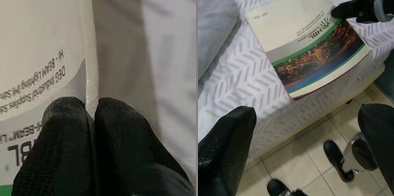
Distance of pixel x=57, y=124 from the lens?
3.1 inches

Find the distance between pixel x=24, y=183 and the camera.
2.6 inches

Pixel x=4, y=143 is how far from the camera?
5.5 inches

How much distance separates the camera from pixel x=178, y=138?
5.6 inches

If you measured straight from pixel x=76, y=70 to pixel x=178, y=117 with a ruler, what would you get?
1.8 inches

